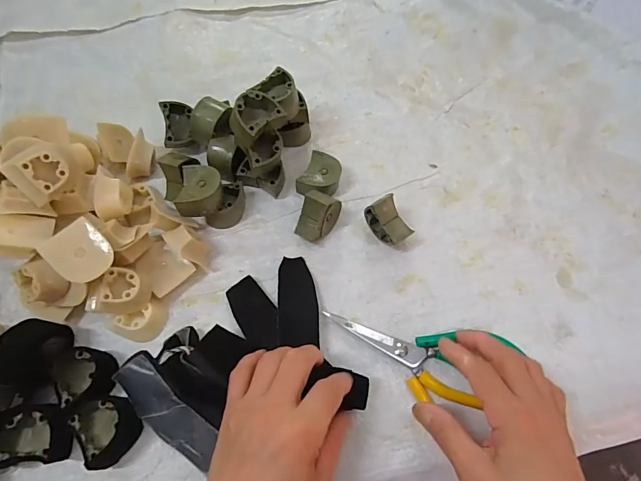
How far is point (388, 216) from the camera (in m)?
0.370
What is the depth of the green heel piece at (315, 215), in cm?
38.7
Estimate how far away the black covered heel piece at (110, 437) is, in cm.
30.3
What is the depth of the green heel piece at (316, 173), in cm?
41.8
